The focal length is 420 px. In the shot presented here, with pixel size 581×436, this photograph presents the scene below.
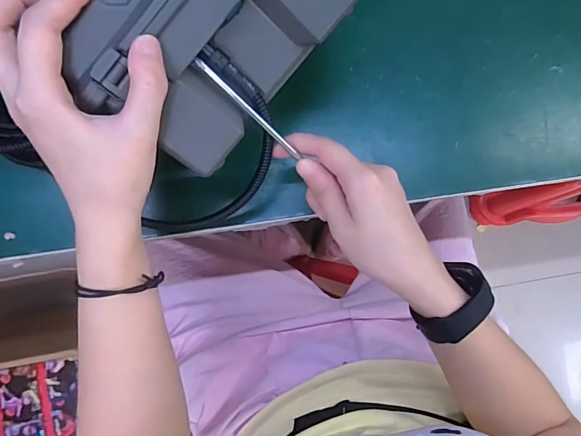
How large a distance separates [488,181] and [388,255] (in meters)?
0.154

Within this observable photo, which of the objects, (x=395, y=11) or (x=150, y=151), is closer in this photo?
(x=150, y=151)

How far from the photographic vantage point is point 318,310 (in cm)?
51.2

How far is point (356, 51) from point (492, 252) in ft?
4.572

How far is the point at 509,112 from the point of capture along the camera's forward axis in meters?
0.369

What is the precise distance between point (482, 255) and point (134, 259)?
153.1 centimetres

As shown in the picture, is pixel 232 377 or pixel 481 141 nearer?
pixel 481 141

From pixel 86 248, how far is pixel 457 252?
0.426 m

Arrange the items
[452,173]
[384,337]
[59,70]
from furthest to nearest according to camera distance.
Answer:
1. [384,337]
2. [452,173]
3. [59,70]

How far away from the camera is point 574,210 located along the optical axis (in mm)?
871

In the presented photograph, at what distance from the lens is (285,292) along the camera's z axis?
1.768 ft

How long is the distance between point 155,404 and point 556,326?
1.447 m

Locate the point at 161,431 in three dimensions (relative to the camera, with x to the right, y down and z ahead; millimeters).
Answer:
(-93, 159, 331)

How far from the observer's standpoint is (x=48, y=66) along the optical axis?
254mm

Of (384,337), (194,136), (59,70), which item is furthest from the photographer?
(384,337)

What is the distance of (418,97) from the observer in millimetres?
376

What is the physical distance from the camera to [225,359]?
0.503m

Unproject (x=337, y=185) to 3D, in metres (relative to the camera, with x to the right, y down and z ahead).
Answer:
(0.034, -0.023, 0.295)

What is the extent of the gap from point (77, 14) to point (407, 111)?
0.824 ft

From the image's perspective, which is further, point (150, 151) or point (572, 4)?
point (572, 4)

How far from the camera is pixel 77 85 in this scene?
0.269 m

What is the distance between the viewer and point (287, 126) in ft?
1.254

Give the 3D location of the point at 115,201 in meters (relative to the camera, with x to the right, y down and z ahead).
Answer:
(-0.102, -0.009, 0.273)
